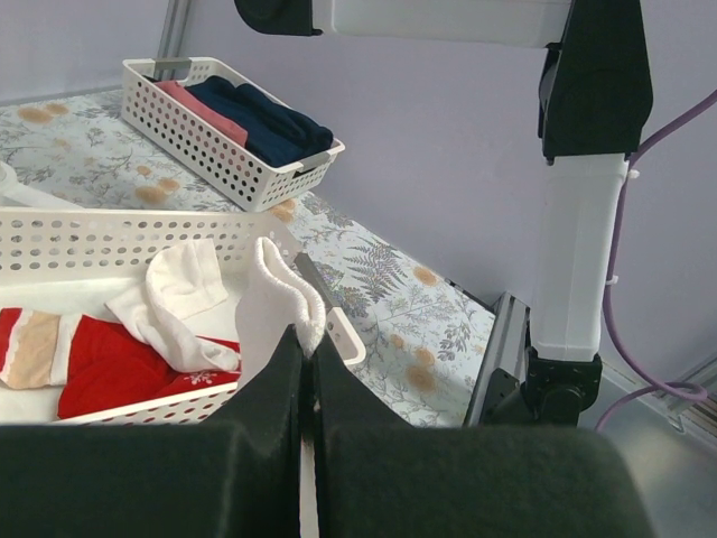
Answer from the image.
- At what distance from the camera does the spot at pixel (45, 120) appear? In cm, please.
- About 61.3 cm.
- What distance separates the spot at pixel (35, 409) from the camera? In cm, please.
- About 33.8 cm.
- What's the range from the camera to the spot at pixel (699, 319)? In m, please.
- About 0.741 m.
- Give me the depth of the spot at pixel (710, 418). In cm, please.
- About 81.9 cm.
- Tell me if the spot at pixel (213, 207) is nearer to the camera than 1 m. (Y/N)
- Y.
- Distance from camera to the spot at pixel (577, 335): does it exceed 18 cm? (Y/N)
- Y.
